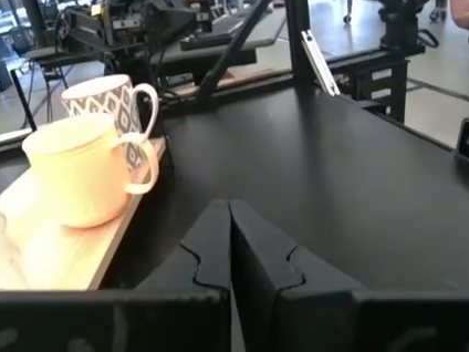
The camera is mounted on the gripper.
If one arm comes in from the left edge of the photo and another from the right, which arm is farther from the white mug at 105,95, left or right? right
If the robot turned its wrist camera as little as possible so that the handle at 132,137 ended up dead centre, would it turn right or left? left
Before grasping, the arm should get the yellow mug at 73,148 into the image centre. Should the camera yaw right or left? left
